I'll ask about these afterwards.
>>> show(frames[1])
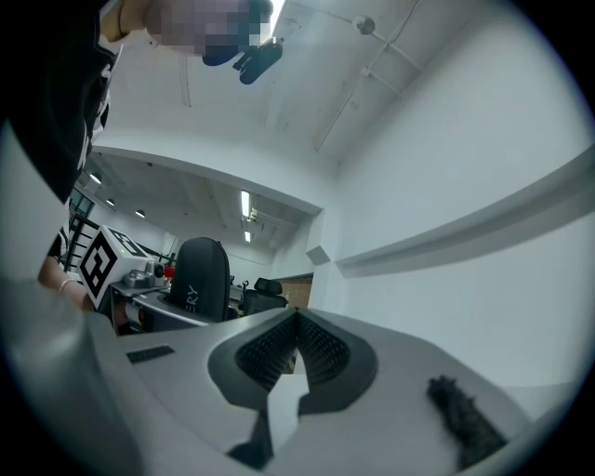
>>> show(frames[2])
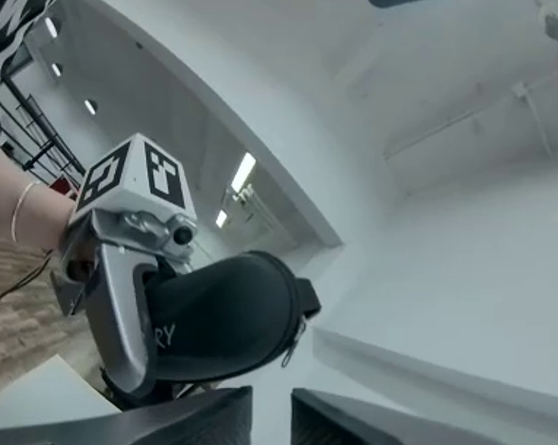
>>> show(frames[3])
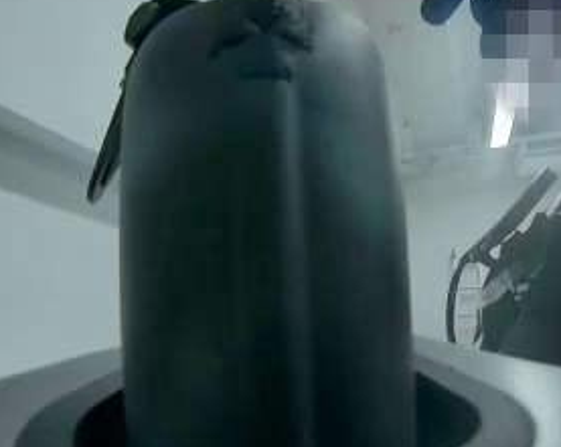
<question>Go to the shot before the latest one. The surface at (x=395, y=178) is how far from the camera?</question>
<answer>2.24 m</answer>
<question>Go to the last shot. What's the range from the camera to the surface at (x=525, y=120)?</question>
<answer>3.04 m</answer>
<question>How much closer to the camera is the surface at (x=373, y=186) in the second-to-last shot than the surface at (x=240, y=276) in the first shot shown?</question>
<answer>4.00 m</answer>
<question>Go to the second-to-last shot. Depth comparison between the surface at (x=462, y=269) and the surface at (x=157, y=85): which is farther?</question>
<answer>the surface at (x=157, y=85)</answer>
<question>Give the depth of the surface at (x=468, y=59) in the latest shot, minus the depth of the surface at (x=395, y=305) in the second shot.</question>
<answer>1.38 m</answer>
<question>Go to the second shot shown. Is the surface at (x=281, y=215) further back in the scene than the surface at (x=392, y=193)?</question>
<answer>yes</answer>
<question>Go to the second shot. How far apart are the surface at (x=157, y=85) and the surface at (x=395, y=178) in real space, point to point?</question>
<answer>5.44 m</answer>
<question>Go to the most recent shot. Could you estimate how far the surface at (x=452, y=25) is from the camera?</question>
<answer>2.09 m</answer>
